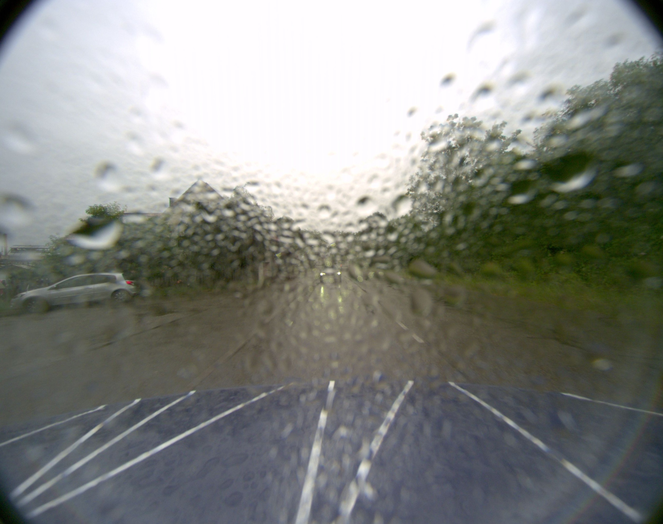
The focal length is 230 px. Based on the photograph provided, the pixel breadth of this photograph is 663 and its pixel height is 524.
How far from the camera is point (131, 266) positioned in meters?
13.0

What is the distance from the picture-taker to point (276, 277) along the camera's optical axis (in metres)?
23.9

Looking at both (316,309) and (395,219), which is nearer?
(316,309)

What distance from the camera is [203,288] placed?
15.3m

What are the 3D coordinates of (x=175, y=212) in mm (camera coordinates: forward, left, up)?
(18832, 12716, 4184)

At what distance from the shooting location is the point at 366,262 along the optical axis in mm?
39244

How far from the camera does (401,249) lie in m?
25.5

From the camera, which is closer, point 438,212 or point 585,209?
point 585,209

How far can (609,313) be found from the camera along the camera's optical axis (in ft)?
19.6

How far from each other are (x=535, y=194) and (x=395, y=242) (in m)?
19.4

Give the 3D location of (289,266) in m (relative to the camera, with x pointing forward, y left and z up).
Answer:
(24.03, 4.43, -0.23)

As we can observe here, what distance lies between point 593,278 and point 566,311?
209cm

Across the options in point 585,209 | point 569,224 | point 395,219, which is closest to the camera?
point 585,209

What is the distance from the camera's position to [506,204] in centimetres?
1066

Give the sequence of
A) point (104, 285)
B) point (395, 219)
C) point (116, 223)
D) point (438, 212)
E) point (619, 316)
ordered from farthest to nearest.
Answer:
point (395, 219) → point (438, 212) → point (116, 223) → point (104, 285) → point (619, 316)

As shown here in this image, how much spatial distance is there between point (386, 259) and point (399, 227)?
622 centimetres

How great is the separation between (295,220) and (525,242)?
6825 cm

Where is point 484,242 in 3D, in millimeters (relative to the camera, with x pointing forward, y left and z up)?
(12481, -8124, 1189)

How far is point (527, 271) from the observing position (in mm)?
10765

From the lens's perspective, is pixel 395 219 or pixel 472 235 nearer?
pixel 472 235

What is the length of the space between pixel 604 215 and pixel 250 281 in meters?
18.0

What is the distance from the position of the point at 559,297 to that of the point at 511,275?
3653 mm

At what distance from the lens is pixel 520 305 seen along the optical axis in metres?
8.20
